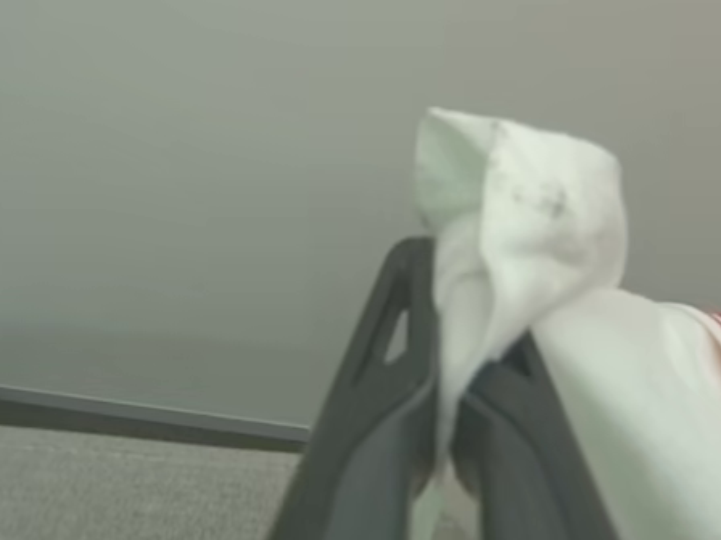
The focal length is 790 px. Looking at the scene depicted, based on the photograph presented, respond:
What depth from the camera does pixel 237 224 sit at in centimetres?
41.2

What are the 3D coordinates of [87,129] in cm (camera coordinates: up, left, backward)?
(6.9, 13.1, -38.3)

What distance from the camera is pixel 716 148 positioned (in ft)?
1.131

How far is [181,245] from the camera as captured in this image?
427 millimetres

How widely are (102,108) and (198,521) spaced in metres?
0.217

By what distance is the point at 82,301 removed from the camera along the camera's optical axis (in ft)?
1.535

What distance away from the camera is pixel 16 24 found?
348 mm

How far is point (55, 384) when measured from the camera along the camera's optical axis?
530mm

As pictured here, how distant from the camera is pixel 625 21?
309 millimetres

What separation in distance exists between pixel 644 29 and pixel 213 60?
0.609 feet

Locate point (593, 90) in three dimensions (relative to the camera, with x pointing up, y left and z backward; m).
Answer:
(0.079, -0.101, -0.333)

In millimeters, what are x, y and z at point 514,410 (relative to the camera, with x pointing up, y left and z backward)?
(-14, -15, -78)

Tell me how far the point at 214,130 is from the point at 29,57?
88 millimetres

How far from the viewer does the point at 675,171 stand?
356mm

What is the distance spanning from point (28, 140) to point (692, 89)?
0.314 meters

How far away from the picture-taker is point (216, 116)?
368 mm

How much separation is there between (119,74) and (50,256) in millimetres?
135

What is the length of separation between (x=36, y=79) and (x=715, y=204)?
326 millimetres
